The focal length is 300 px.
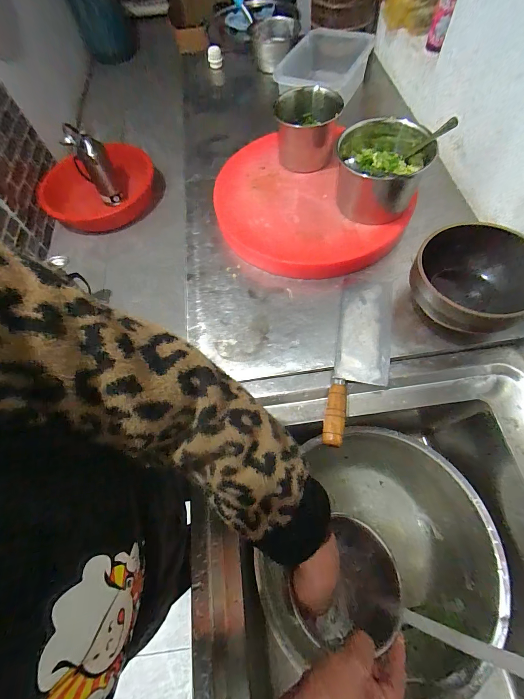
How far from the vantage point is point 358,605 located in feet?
1.198

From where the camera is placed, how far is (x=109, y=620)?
183 millimetres

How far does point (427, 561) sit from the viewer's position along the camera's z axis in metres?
0.541

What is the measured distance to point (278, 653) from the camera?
422 millimetres

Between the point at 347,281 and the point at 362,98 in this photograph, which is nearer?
the point at 347,281

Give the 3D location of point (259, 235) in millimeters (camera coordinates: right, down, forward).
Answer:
(-3, -220, 578)

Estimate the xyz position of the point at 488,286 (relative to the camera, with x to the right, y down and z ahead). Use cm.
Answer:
(36.5, -10.1, 47.6)

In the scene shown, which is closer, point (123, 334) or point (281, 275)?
point (123, 334)

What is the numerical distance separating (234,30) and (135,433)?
1727 millimetres

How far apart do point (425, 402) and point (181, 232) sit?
5.286 feet

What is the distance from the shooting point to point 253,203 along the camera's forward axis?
0.605 m

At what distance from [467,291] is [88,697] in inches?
24.48

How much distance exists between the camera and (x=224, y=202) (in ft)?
2.001

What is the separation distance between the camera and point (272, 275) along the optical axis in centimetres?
58.3

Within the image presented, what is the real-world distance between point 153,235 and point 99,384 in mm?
1731

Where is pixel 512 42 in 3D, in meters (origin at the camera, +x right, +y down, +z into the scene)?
(0.397, -0.486, 0.469)

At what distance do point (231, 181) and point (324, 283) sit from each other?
0.297 meters

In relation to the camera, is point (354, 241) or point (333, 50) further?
point (333, 50)

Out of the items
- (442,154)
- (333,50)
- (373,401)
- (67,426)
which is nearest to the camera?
(67,426)

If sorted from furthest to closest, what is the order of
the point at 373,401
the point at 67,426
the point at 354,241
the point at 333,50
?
the point at 333,50 > the point at 354,241 > the point at 373,401 > the point at 67,426

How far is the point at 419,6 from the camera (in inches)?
26.50

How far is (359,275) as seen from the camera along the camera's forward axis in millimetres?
567

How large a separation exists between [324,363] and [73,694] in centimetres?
42.3
